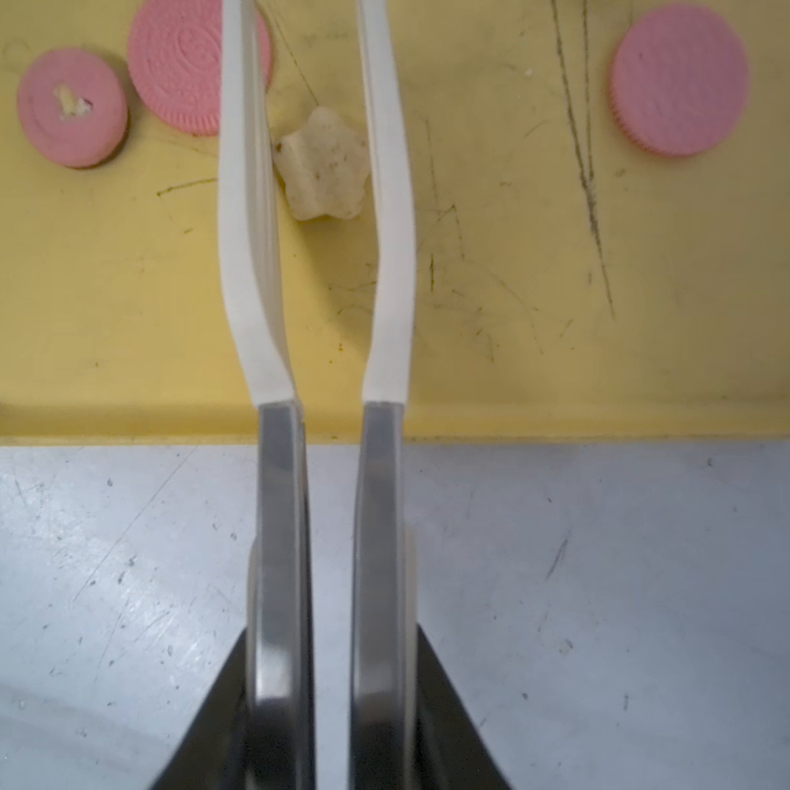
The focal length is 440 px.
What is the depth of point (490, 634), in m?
0.144
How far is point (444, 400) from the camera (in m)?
0.140
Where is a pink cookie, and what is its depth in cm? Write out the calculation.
Pixel: (680, 67)
Opposite edges: (611, 79), (748, 79)
Apparent span = 748 - 611 = 137 px
Physical span ~ 4.4 cm
Depth = focal length * physical span / apparent span = 440 * 4.4 / 137 = 14.1 cm
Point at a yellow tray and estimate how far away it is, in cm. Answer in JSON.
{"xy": [645, 294], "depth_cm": 14.3}
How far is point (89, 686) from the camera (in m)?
0.139
